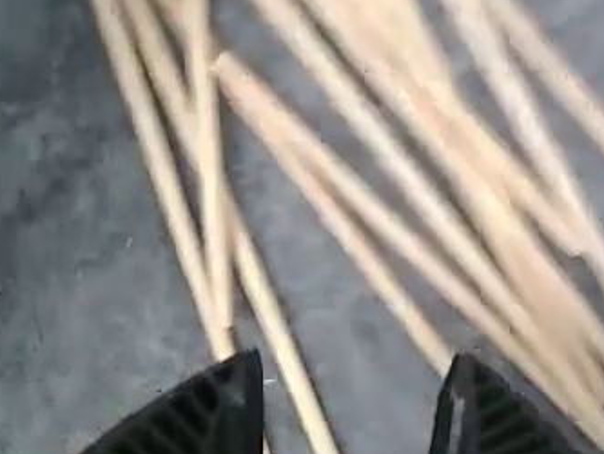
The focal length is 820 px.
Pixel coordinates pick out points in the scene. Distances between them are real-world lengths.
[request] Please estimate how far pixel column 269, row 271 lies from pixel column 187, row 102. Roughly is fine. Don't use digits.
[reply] five centimetres
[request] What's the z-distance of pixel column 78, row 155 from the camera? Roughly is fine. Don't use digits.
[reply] twenty-two centimetres
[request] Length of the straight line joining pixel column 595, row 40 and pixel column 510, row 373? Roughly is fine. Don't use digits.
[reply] ten centimetres
